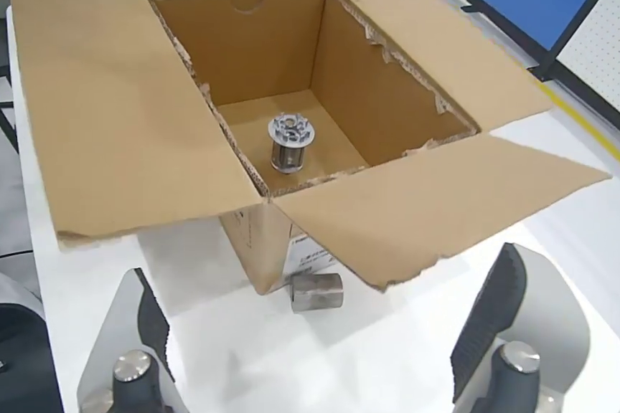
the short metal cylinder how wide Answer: ~2.1 inches.
